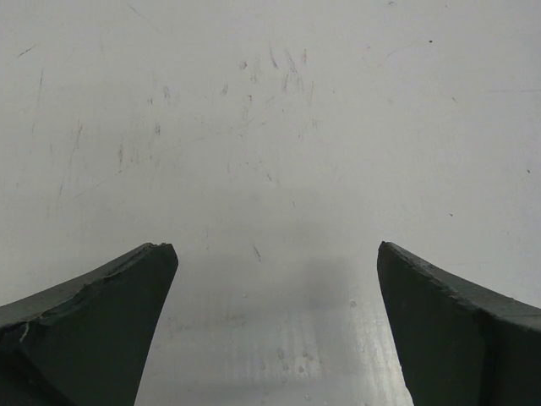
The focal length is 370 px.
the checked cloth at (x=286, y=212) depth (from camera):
can't see any checked cloth
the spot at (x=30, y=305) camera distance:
8 cm
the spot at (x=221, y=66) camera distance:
25 cm
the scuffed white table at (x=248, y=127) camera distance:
23 cm
